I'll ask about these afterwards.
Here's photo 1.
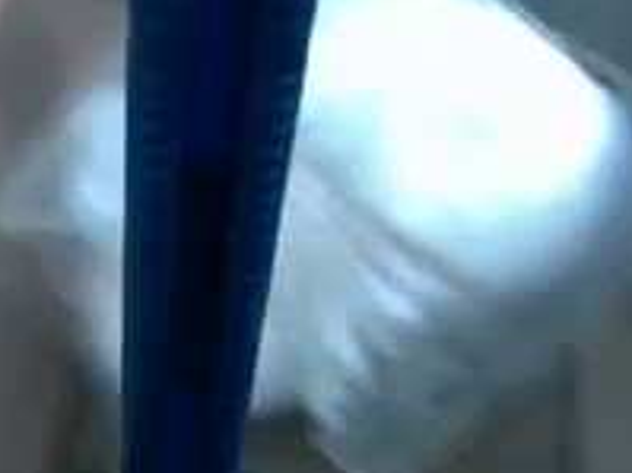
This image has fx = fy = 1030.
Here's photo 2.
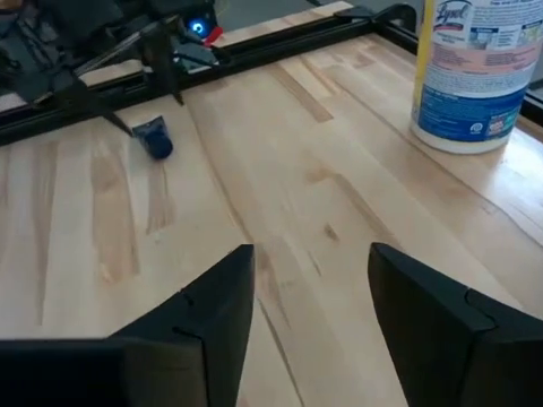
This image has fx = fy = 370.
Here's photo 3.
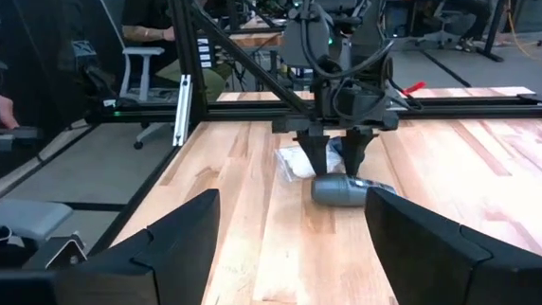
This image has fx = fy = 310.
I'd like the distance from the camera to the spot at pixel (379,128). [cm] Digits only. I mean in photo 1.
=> 21.3
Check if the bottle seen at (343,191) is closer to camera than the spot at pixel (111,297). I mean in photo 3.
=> no
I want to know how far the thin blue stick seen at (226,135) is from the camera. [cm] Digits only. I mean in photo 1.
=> 6.5
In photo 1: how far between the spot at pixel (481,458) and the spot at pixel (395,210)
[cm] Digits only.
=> 6.8
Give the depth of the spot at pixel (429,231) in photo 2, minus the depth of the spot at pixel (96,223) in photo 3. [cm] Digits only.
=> -131.6
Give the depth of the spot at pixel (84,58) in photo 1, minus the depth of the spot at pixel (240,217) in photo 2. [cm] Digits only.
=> -13.9
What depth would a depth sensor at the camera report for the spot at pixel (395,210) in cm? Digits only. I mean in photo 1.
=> 20.7
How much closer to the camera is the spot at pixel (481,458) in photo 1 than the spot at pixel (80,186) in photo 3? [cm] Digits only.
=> 170.9
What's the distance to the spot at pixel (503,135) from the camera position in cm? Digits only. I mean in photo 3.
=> 54.8
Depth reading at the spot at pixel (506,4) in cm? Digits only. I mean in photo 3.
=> 375.1
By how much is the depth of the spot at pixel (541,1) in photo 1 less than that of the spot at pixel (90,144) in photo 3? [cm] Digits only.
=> 224.5
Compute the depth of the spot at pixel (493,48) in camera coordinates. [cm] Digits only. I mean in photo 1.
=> 21.7
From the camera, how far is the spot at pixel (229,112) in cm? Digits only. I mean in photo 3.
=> 68.4
